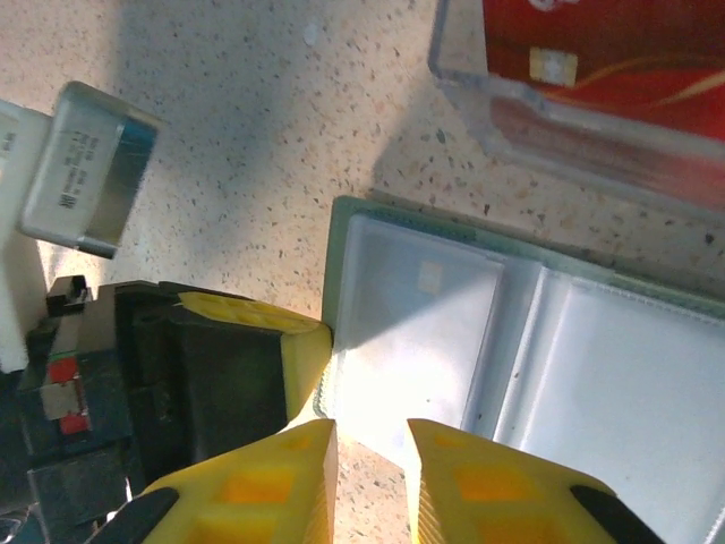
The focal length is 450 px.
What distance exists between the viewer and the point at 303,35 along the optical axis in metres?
0.177

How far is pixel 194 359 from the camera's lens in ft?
0.457

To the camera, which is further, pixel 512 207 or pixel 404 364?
pixel 404 364

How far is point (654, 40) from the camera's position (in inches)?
3.15

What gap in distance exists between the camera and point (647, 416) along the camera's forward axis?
0.397 feet

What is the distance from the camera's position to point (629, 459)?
126mm

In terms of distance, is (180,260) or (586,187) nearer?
(586,187)

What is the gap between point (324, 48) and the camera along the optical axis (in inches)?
6.77

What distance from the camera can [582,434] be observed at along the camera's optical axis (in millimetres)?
133

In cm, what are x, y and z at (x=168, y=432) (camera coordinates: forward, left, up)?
(14.1, 6.3, -5.0)

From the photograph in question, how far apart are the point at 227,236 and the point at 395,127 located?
0.384 ft

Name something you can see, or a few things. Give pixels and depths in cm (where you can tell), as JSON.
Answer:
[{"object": "card holder", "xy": [453, 330], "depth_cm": 15.1}, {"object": "clear stand", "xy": [532, 118]}]

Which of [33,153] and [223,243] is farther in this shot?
[223,243]

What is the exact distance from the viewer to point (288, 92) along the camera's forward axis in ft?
0.616

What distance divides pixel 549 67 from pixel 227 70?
161 millimetres

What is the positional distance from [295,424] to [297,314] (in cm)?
6.7

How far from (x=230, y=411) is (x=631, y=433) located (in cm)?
12.3

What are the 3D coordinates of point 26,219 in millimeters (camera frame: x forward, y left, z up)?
(114, 87, 15)
